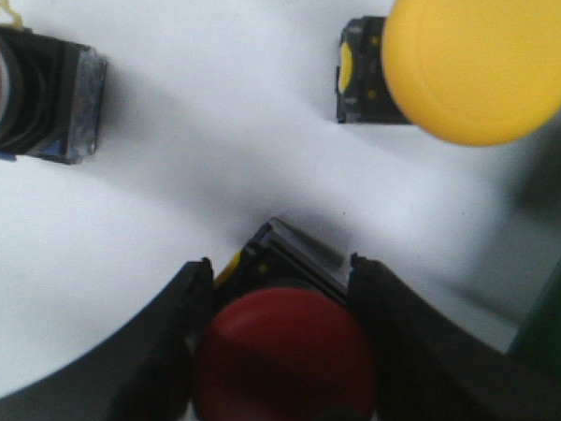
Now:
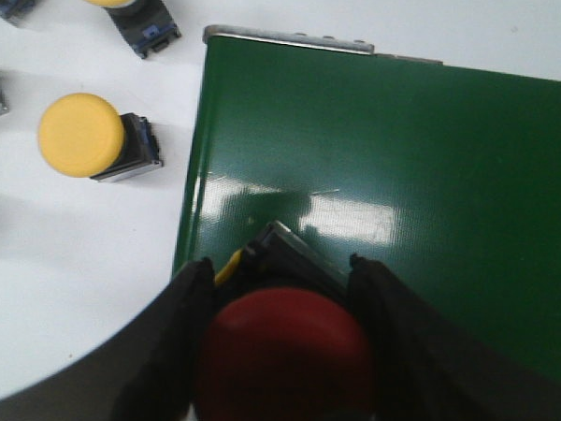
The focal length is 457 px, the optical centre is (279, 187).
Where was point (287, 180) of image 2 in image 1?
out of view
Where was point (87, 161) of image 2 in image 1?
[489, 113]
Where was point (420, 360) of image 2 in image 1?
on the gripper
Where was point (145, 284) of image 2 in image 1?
hidden
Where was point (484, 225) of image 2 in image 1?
out of view
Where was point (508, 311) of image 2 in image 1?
out of view
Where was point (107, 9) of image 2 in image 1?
out of view
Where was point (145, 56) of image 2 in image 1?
out of view
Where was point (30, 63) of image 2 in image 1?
out of view
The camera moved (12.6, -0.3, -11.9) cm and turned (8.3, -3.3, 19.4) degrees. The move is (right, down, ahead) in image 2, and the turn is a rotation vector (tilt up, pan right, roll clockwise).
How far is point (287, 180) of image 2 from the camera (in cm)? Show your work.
Same point in image 1: out of view, so can't triangulate
Depth by eye ≈ 21.3 cm
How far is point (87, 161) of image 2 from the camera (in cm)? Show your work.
Same point in image 1: (489, 113)
Lens distortion: small
With the camera's turn undone = (489, 113) rotated by (-8.3, 3.3, -19.4) degrees = (490, 108)
Disparity in x = 490 - 87 = 403 px
Pixels from centre = 490 - 279 = 211 px
Depth = (focal length × move right - pixels from centre × move ahead) / disparity = (457 × 12.6 - 211 × (-11.9)) / 403 = (5758.2 - (-2510.9)) / 403 = 8269.1 / 403 = 20.5 cm
